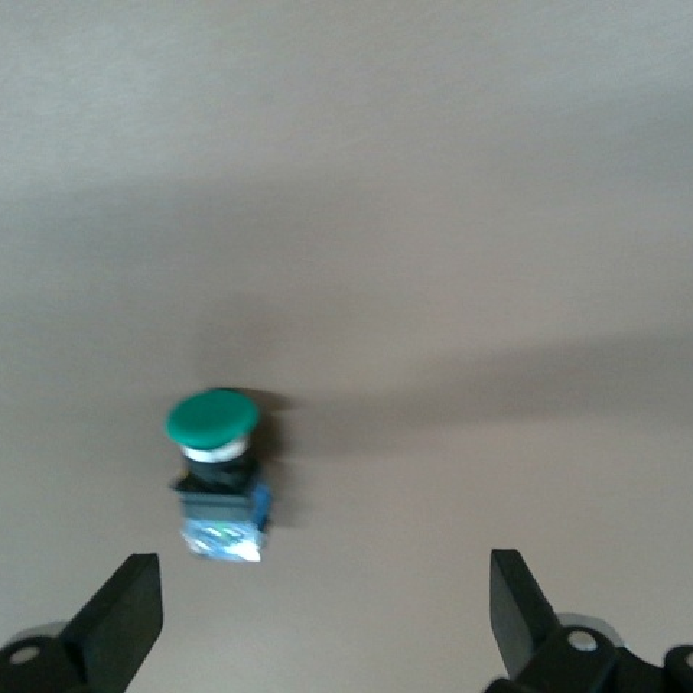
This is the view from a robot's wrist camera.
The approach-axis offset between the TCP and the green button near [218, 478] is 8.3 centimeters.
To be in line with the green button near [218, 478], the fingertips should slide 5.4 centimeters left.
